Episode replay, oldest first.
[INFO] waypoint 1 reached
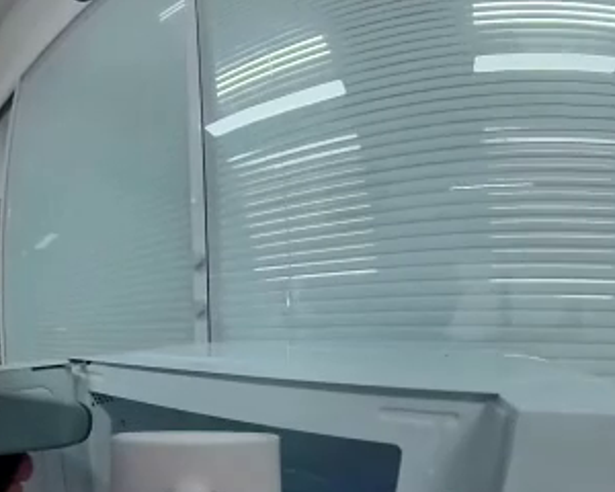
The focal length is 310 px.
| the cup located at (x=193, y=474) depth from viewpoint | 84 mm |
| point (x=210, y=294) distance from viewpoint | 568 mm |
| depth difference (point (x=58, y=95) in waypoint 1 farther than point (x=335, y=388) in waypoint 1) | 766 mm |
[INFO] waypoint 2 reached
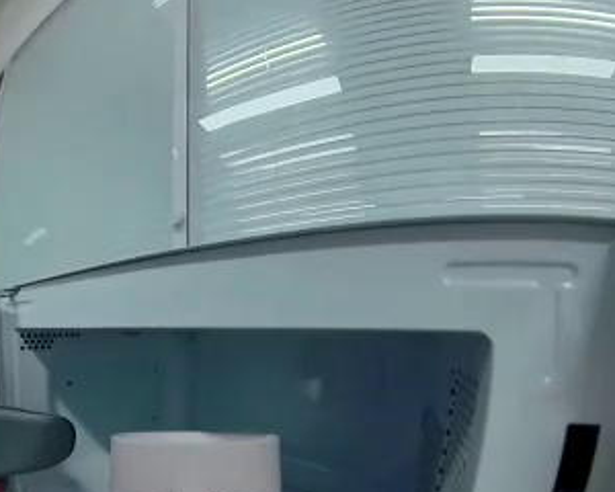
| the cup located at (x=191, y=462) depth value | 86 mm |
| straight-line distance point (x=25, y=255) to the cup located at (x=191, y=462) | 979 mm |
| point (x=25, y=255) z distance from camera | 685 mm |
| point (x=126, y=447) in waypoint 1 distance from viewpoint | 84 mm |
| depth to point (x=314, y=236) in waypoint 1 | 545 mm |
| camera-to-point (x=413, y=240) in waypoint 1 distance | 496 mm |
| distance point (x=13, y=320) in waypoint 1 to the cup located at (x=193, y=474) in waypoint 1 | 1315 mm |
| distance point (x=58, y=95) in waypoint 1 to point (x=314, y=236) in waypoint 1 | 1128 mm |
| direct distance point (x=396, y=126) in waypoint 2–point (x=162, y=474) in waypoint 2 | 497 mm |
